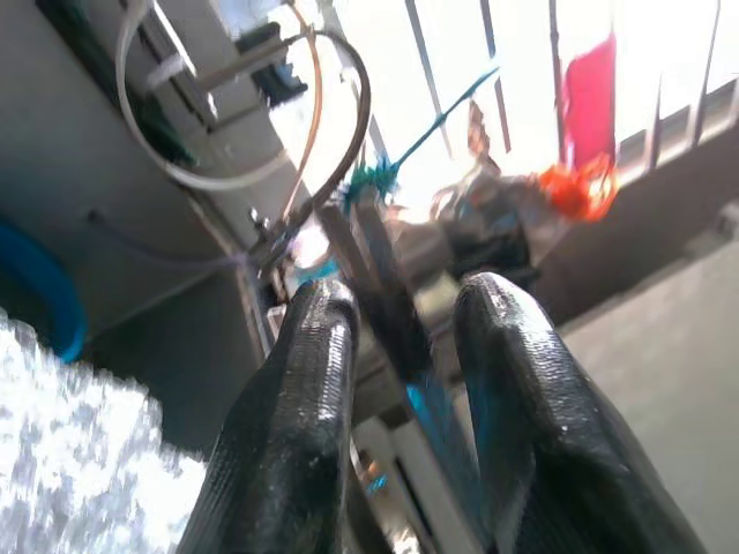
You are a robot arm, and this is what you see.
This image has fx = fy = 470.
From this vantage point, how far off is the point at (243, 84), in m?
0.527 m, roughly.
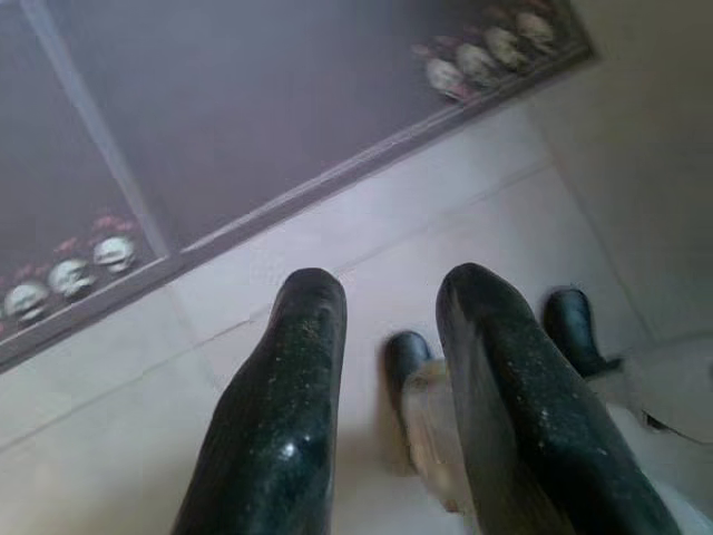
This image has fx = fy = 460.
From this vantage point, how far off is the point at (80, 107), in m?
0.633 m, roughly.
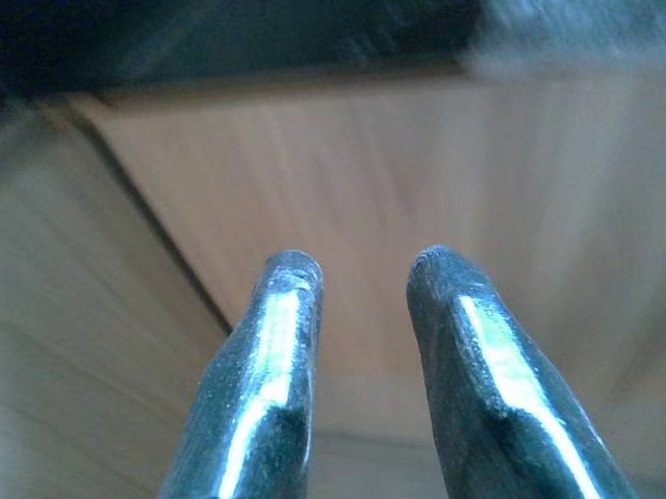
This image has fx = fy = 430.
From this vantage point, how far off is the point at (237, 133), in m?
0.340 m, roughly.
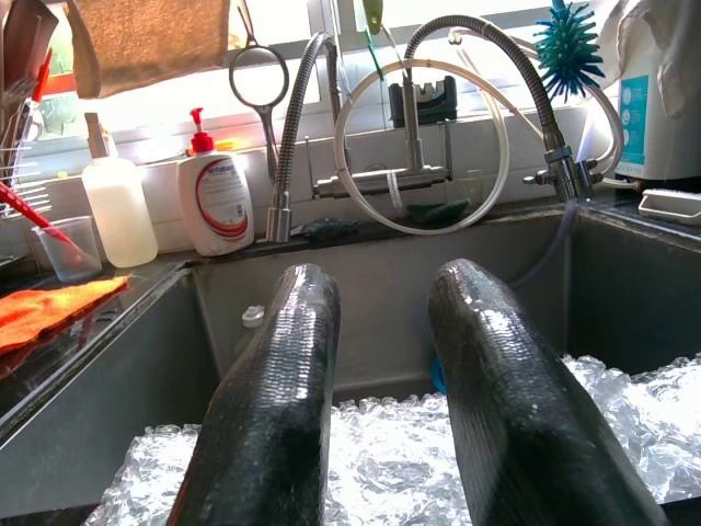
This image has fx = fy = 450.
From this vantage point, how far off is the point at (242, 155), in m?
0.613 m, roughly.
